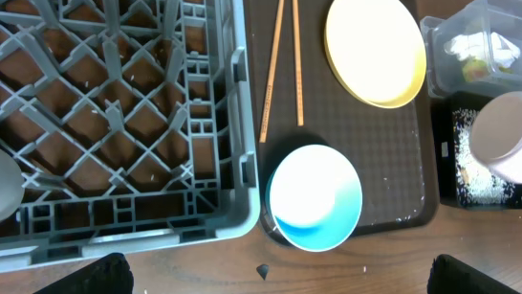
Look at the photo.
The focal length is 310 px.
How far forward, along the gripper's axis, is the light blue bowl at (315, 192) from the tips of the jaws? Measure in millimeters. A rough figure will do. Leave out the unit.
270
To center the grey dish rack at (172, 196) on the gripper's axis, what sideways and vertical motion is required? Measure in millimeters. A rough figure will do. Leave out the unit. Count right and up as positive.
-108, -104
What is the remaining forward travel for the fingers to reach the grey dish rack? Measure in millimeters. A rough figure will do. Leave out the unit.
206
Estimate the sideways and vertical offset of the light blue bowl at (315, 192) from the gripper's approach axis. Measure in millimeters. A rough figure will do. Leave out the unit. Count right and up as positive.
50, -137
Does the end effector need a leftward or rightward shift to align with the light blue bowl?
right
